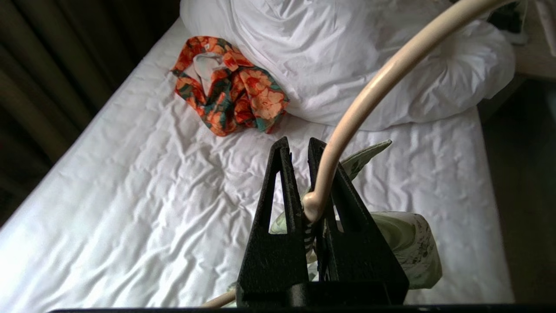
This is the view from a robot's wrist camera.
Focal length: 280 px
what is distance of the point at (187,21) to the camera
Answer: About 1026 millimeters.
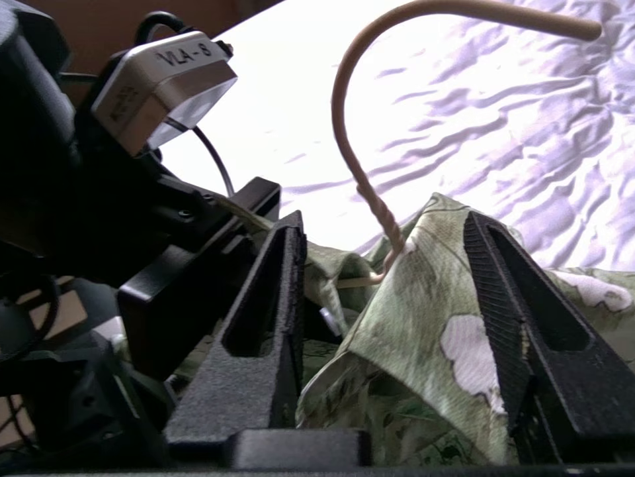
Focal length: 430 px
what is distance of the point at (316,103) to the camera
Answer: About 713 millimeters.
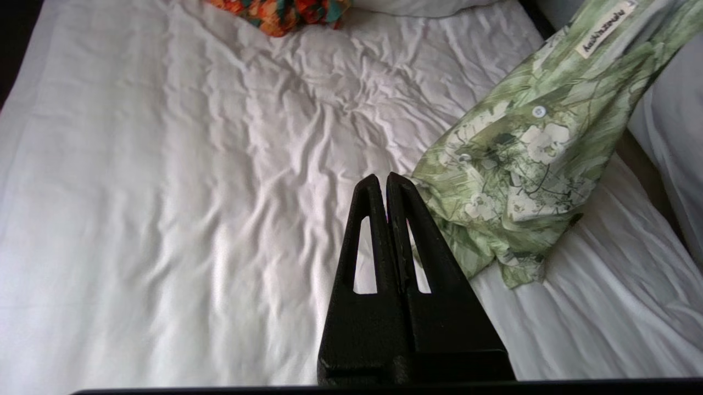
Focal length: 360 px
what is distance of the point at (447,96) to the camera
Answer: About 752 millimeters.
